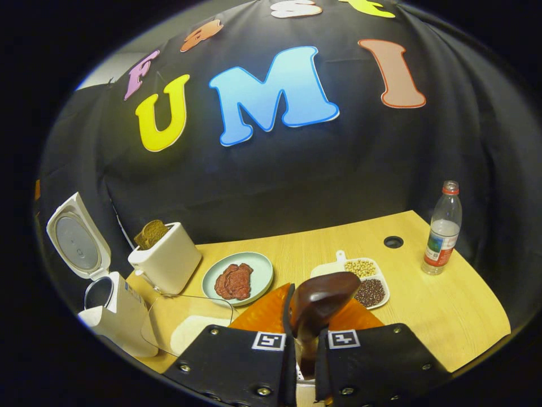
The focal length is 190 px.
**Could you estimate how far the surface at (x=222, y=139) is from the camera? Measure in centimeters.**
It's 47.3 cm away.

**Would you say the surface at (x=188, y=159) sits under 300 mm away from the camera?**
Nope.

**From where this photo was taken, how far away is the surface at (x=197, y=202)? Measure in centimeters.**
Roughly 58.2 cm.

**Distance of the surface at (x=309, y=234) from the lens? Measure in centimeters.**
Roughly 52.4 cm.

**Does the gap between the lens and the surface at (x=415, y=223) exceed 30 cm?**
Yep.

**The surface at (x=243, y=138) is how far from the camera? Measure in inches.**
That's 18.0 in.

